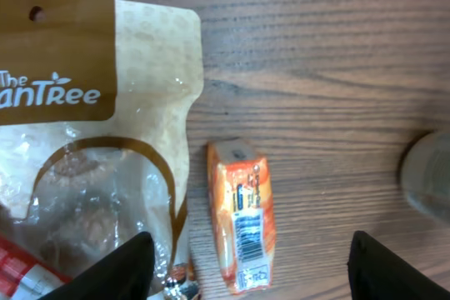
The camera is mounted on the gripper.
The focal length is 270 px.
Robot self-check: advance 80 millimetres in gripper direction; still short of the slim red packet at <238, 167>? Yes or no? No.
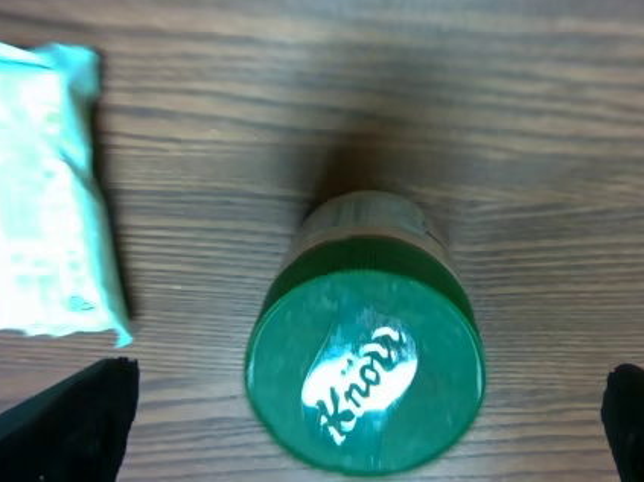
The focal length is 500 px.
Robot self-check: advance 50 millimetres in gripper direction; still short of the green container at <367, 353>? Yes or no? No.
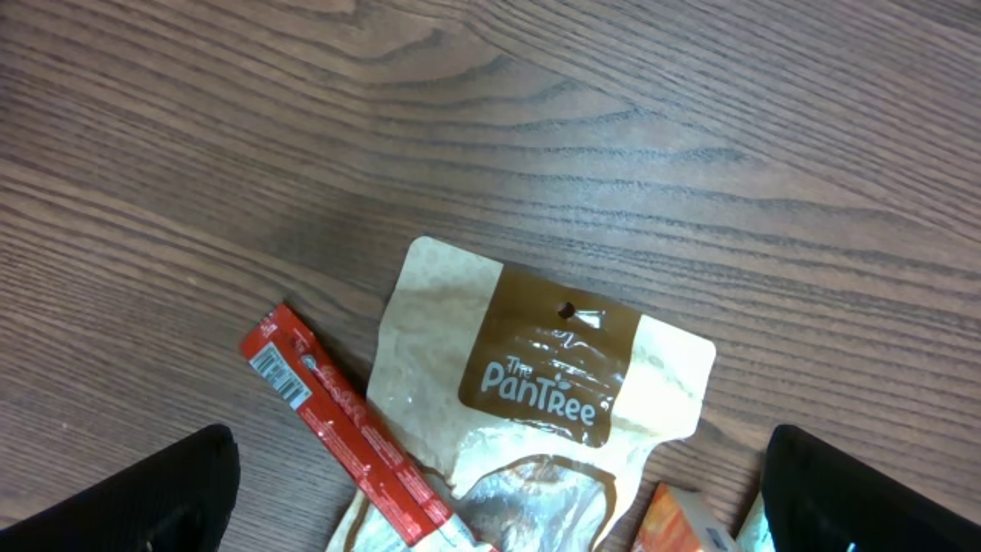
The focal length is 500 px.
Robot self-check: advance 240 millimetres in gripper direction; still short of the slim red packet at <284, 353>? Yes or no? No.
